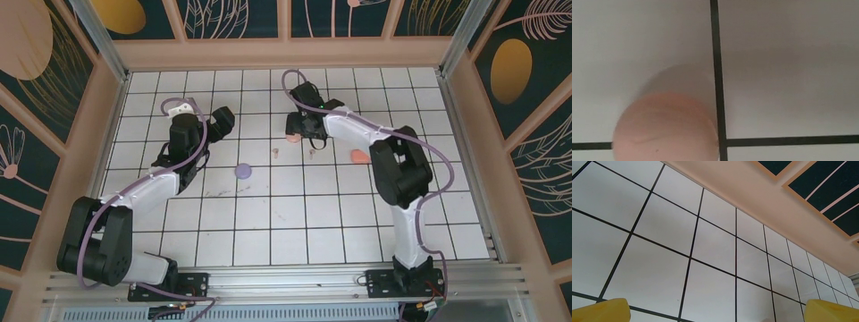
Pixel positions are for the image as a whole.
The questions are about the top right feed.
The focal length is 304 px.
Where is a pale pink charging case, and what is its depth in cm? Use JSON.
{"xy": [666, 145], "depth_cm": 13.1}
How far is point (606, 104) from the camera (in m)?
0.16
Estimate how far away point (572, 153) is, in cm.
16.2
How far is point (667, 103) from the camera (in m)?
0.14
